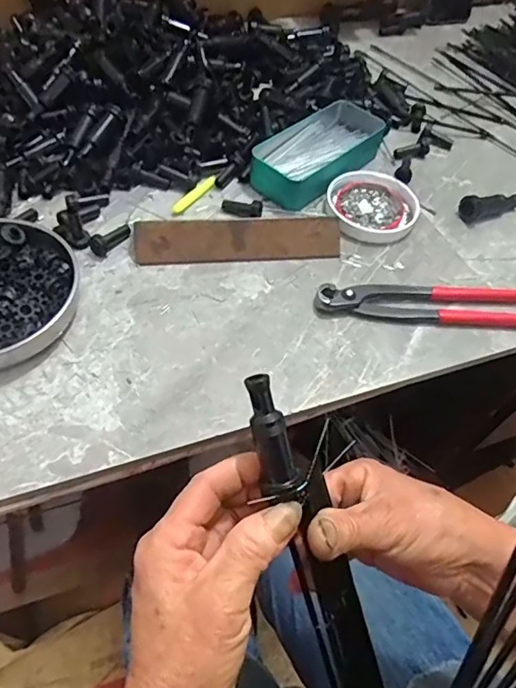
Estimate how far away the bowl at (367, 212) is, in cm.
50.9
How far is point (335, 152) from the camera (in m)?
0.509
